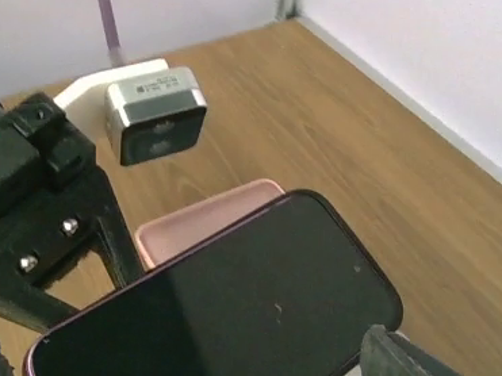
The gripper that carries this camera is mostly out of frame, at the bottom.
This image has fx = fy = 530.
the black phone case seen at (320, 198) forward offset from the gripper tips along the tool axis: 145 millimetres
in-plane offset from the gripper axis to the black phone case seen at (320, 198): Right: 62 millimetres; down: 42 millimetres
